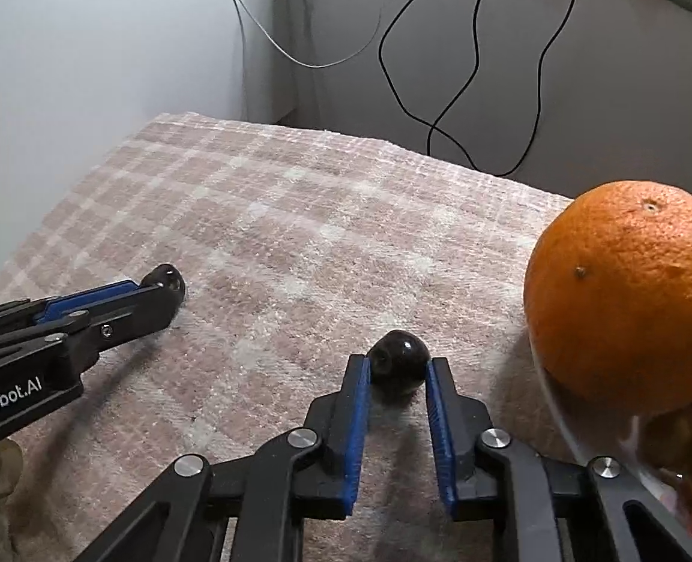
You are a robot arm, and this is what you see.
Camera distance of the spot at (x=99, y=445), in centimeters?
12.1 cm
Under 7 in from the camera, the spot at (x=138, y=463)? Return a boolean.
true
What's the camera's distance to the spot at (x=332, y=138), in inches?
9.9 in
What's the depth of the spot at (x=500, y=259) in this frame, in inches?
6.8 in
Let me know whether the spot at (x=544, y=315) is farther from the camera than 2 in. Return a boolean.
true
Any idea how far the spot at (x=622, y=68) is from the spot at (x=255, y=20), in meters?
0.478 m
